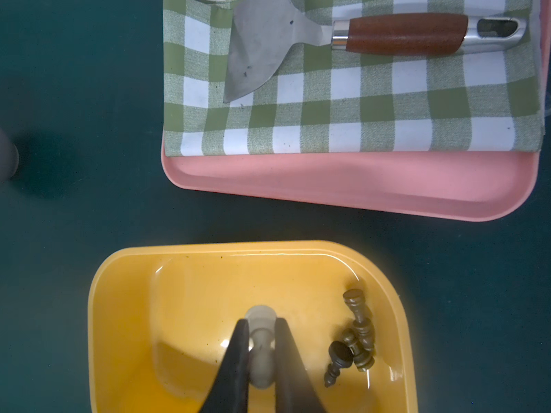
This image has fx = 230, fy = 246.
The black pawn located at (341, 355) closer than 0.3 meters to the fingertips? (yes/no) Answer: Yes.
lateral/vertical alignment correction for the pink tray located at (455, 185)
Use m. No need to be exact. Answer: 0.15 meters right and 0.02 meters up.
Ignoring left-right and up-down, how far ahead of the fingers along the approach axis is the pink tray located at (455, 185) in m? No need to be exact. Answer: Around 0.10 meters.
